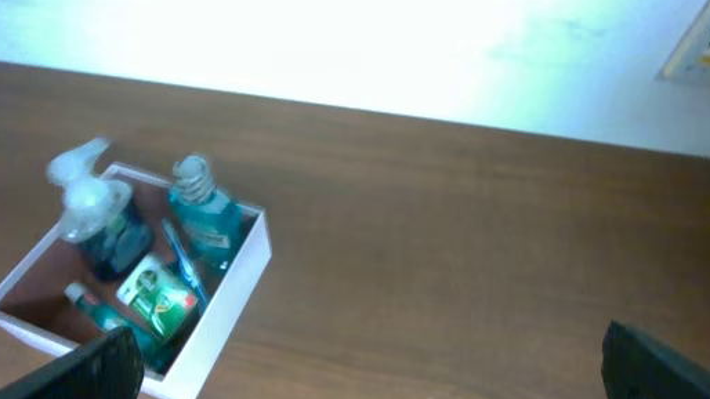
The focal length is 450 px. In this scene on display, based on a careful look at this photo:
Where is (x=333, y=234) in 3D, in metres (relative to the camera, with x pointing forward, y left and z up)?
(0.578, 0.027, -0.044)

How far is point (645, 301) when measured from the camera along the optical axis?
53.4 cm

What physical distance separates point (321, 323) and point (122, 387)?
16.79 inches

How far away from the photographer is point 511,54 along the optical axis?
608 millimetres

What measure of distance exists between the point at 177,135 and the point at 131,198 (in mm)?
212

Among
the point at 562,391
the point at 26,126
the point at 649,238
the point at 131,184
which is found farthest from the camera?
the point at 26,126

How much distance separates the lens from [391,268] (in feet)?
1.802

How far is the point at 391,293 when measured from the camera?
0.528 metres

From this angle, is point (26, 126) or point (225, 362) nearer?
point (225, 362)

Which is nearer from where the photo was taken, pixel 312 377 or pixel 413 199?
pixel 312 377

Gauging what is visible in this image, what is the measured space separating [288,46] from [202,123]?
7.02 inches

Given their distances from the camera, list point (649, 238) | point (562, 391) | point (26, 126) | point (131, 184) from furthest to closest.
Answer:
1. point (26, 126)
2. point (649, 238)
3. point (131, 184)
4. point (562, 391)

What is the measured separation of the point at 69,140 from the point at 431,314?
0.574 metres

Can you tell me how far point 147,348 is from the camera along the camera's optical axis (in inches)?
18.45

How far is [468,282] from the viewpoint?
21.30 inches

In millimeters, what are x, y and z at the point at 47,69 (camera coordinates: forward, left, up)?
(758, 527, 223)

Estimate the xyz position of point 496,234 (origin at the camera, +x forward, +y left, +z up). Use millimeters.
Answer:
(585, -185, -45)

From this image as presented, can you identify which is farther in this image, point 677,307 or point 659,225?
point 659,225

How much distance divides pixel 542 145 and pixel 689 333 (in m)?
0.312

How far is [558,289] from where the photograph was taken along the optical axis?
540 millimetres

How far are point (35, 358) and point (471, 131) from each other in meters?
0.630

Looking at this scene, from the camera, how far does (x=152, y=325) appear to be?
46.8cm

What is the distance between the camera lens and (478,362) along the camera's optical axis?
483 mm
